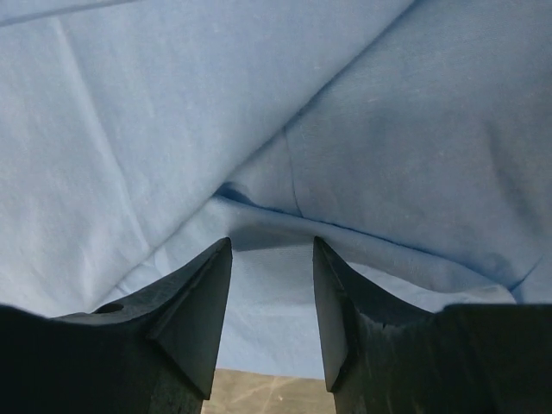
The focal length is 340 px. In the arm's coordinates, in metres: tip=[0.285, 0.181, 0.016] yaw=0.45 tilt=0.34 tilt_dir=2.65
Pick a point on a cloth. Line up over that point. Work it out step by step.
Cloth: pixel (378, 127)
Spot straight below the gripper: (276, 231)
Error right in the picture ≈ 0.039 m
Error up in the picture ≈ 0.049 m
Picture right, in the arm's axes = (cos(yaw), sin(yaw)) = (cos(0.45), sin(0.45)) = (0.900, 0.435)
Picture up, in the arm's axes = (-sin(yaw), cos(yaw)) = (-0.435, 0.900)
Move = error right × picture right + error up × picture up = 0.039 × (0.900, 0.435) + 0.049 × (-0.435, 0.900) = (0.014, 0.061) m
Goal = tip + move = (0.285, 0.181) + (0.014, 0.061) = (0.299, 0.242) m
Distance to move = √(0.014² + 0.061²) = 0.063 m
Lined up to begin with (within 0.02 m)? 0.063 ≥ 0.02, so no
